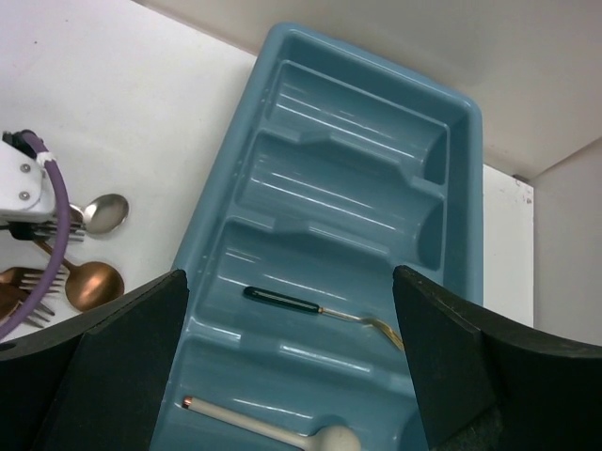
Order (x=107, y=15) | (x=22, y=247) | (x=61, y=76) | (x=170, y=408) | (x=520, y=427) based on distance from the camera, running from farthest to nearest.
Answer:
1. (x=107, y=15)
2. (x=61, y=76)
3. (x=22, y=247)
4. (x=170, y=408)
5. (x=520, y=427)

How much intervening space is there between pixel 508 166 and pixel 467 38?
0.246 metres

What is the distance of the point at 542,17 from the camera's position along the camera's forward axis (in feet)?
1.325

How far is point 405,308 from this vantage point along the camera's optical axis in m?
0.130

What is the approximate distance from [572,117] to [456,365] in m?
0.557

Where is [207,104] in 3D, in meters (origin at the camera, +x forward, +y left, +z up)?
(0.487, 0.126, 0.162)

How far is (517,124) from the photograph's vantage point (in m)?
0.535

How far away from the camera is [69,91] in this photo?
439 mm

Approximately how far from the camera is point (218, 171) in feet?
1.149

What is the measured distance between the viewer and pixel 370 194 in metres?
0.469

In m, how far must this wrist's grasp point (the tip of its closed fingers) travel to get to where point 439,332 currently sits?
0.066

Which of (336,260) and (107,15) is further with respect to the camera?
(107,15)

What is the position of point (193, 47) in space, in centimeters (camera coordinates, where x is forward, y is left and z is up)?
(51.7, 15.4, 25.3)

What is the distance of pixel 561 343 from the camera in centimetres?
7.1

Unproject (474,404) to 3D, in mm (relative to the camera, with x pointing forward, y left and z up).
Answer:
(79, -37, -38)

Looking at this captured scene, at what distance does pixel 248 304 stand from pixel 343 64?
321mm

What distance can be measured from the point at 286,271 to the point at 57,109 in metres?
0.325

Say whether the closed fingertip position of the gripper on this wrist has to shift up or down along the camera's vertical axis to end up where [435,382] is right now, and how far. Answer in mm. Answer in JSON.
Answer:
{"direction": "down", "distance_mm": 24}

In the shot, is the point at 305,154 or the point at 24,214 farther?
the point at 305,154

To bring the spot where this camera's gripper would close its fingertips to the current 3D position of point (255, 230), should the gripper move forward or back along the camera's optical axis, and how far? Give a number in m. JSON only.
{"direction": "forward", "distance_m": 0.238}

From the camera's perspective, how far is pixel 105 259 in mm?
379

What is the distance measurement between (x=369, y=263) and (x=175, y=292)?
28.7 cm

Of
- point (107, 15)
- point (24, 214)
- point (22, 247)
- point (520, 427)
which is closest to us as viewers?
point (520, 427)

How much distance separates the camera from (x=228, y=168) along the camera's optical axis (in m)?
0.356

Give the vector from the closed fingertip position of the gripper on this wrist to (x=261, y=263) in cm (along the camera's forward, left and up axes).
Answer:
(25.9, 4.0, -2.0)

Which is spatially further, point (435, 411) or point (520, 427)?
point (435, 411)

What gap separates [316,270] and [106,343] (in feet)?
1.095
